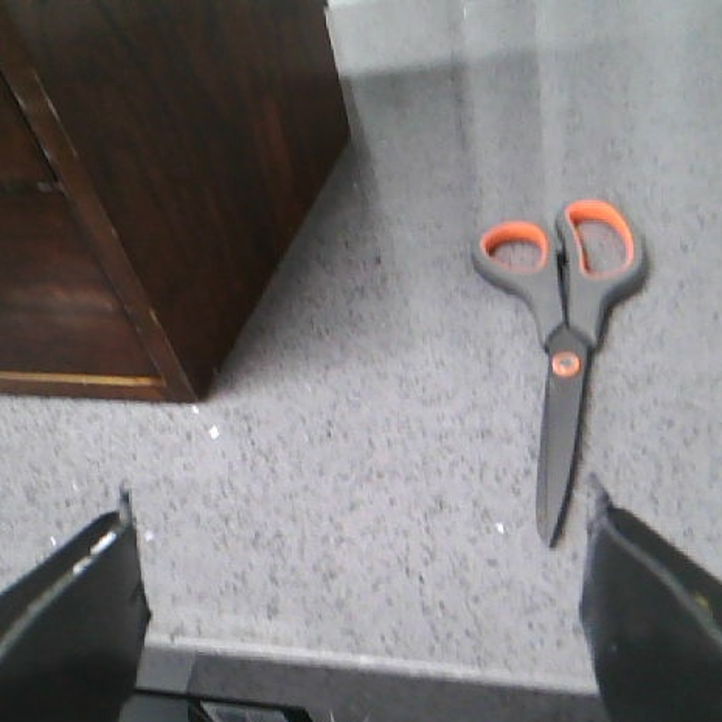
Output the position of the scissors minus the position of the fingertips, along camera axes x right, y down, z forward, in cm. (9.0, -5.9, 22.1)
